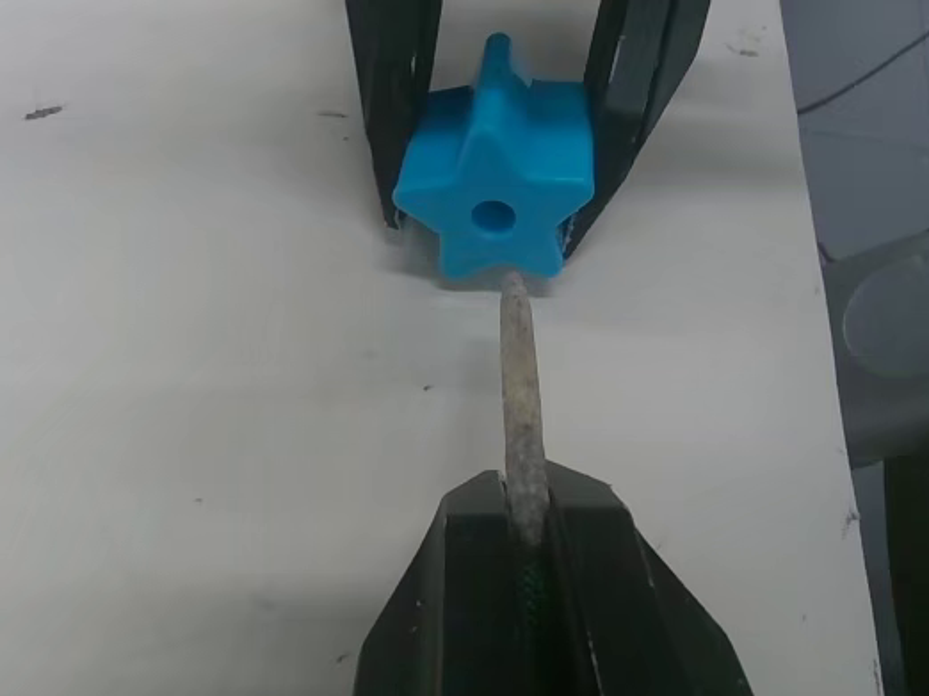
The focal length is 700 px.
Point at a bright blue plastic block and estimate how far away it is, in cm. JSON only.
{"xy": [497, 169], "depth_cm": 11.2}
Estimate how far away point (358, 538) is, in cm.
11.6
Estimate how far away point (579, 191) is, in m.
0.114
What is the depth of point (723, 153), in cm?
15.2
